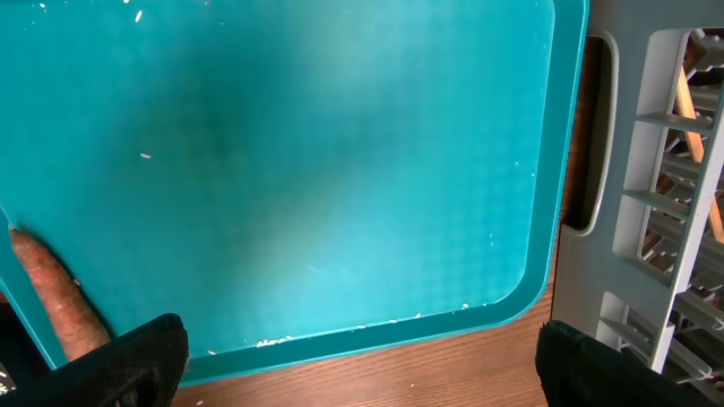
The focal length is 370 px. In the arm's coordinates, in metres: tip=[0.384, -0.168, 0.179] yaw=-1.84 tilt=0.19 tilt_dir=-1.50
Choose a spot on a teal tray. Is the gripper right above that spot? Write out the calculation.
Teal tray: at (339, 170)
Spot straight below the gripper: (317, 155)
Offset right in the image ≈ 0.016 m
Offset up in the image ≈ -0.011 m
Image right, in the arm's axes = (cos(yaw), sin(yaw)) = (cos(-1.84), sin(-1.84)) = (-0.266, -0.964)
Image up, in the arm's axes = (-sin(yaw), cos(yaw)) = (0.964, -0.266)
Move = offset right × image right + offset up × image up = 0.016 × (-0.266, -0.964) + (-0.011) × (0.964, -0.266) = (-0.015, -0.012) m
Target = tip + move = (0.384, -0.168) + (-0.015, -0.012) = (0.369, -0.180) m
Length of the move = √((-0.015)² + (-0.012)²) = 0.019 m
Lined up (within 0.02 m)? 0.019 < 0.02, so yes
